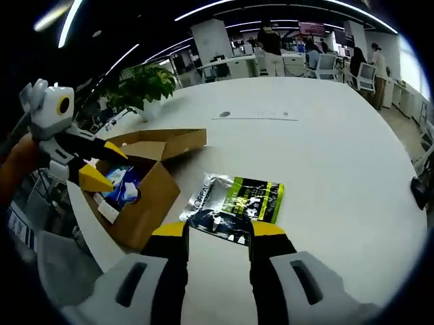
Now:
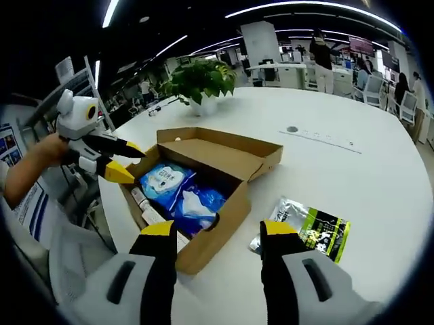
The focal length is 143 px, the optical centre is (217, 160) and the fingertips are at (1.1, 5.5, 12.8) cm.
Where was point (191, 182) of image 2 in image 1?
[131, 175]
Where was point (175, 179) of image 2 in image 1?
[120, 176]
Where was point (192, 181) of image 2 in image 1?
[132, 173]
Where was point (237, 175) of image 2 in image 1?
[154, 158]
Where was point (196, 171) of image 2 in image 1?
[134, 165]
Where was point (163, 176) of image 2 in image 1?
[114, 177]
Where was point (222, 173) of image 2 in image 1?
[148, 160]
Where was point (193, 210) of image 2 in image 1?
[129, 194]
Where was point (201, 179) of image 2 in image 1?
[138, 171]
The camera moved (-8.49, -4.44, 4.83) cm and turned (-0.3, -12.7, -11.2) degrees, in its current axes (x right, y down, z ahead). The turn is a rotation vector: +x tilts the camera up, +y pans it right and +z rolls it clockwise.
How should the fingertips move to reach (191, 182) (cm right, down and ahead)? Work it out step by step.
Same point in image 1: (131, 175)
Lens distortion: too large to triangulate
Estimated depth ≈ 27.8 cm
Right of the camera ≈ -5.2 cm
Down from the camera ≈ 4.5 cm
Offset = (right, down, depth) - fingertips = (-5.2, 4.5, 27.8) - (1.1, 5.5, 12.8) = (-6.3, -1.0, 15.0) cm
Between the fingers? no
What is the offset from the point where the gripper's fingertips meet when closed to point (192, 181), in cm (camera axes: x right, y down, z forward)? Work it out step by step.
Same point in image 1: (132, 173)
Lens distortion: too large to triangulate
Estimated depth ≈ 28.0 cm
Right of the camera = (x - centre x) * depth / focal length = (192 - 217) * 28.0 / 143 = -4.9 cm
Down from the camera = (y - centre y) * depth / focal length = (181 - 160) * 28.0 / 143 = 4.1 cm
Offset = (right, down, depth) - fingertips = (-4.9, 4.1, 28.0) - (1.1, 5.5, 12.8) = (-6.0, -1.4, 15.2) cm
Between the fingers? no
